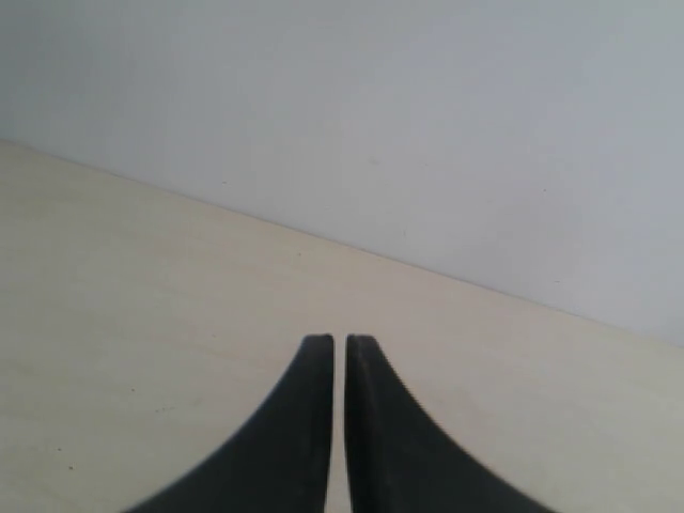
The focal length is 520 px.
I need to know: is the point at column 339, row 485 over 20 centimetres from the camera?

Yes

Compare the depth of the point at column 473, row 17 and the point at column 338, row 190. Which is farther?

The point at column 338, row 190

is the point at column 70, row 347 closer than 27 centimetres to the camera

No

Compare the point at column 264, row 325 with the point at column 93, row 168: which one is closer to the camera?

The point at column 264, row 325

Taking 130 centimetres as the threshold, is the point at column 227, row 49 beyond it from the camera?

No

